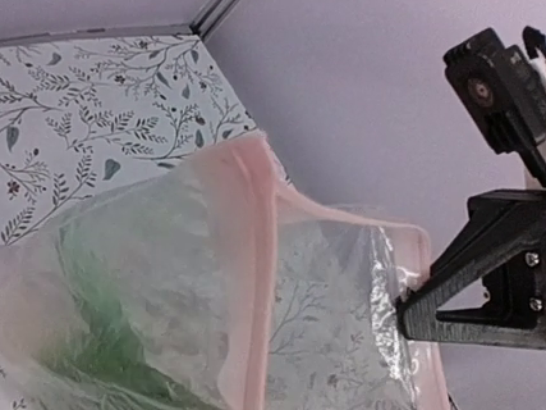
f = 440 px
1. Estimate how far the point at 367,5 lies from the point at 241,62 in the physical scene.
1. 24.5 cm
2. 7.3 cm
3. 13.4 cm
4. 44.7 cm
1
2. What's the depth of the point at 241,62 in this frame?
1. 47.6 cm
2. 72.3 cm
2
3. Is the point at 535,37 at less than 7.1 cm from the camera?
1. Yes
2. No
2
4. How far is the point at 311,137 from where the picture was taken?
1. 130.9 cm
2. 69.4 cm
2
5. Give me the range from the camera to the point at 421,286.
1. 69.0 cm
2. 34.2 cm
3. 16.9 cm
4. 8.4 cm
3
6. What's the depth to the point at 367,5?
1. 57.6 cm
2. 30.8 cm
1
